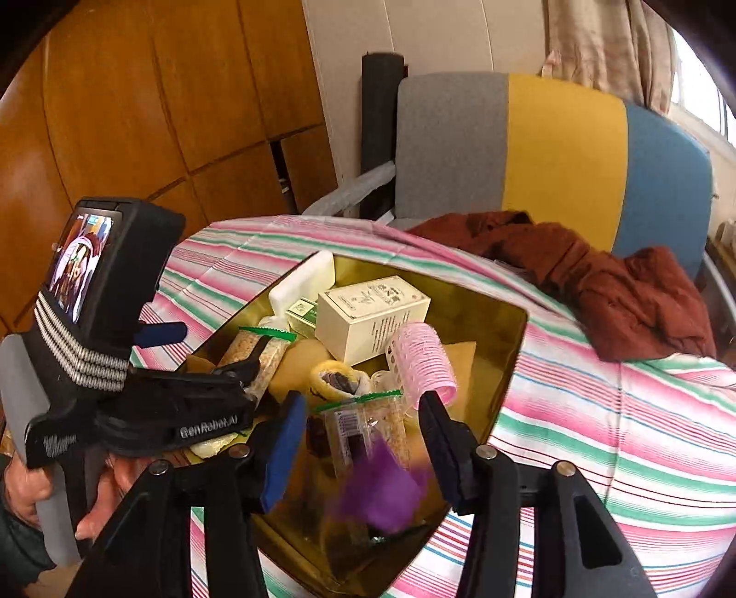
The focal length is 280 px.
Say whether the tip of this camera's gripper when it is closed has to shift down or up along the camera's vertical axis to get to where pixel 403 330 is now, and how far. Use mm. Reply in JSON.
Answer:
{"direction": "up", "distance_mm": 29}

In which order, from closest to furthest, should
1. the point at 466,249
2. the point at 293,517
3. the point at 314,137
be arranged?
the point at 293,517
the point at 466,249
the point at 314,137

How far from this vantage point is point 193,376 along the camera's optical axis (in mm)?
139

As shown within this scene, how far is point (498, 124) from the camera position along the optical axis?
23.53 inches

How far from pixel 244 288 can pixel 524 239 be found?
43.5 cm

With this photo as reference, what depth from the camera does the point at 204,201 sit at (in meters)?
0.801

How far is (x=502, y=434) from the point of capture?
208 mm

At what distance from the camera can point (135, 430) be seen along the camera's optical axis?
8.2cm

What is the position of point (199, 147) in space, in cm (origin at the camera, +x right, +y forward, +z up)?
(-54.4, 70.1, 58.0)

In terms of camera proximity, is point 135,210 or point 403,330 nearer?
point 135,210

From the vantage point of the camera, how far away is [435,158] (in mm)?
770

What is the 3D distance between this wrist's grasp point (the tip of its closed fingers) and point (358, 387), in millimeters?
80

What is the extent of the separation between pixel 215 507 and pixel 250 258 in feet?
1.678

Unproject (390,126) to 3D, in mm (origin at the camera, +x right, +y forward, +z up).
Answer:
(106, 854, 710)

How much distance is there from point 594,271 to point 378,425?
29.0cm

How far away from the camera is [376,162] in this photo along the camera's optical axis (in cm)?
97.6

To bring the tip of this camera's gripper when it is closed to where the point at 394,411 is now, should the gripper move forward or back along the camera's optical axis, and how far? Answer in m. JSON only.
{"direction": "forward", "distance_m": 0.055}

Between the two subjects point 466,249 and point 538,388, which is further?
point 466,249

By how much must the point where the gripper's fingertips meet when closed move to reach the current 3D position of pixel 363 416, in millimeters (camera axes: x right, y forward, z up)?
(0, 48, -26)

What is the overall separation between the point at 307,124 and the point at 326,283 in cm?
112.1

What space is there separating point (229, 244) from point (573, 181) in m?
0.911

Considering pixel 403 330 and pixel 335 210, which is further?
pixel 335 210

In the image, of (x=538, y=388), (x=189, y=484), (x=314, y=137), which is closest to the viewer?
(x=189, y=484)

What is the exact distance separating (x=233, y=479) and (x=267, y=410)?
7.98 inches

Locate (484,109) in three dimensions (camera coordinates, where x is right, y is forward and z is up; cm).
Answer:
(36.0, 59.9, 62.0)

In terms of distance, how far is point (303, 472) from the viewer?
20.5cm

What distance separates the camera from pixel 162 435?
9.7 centimetres
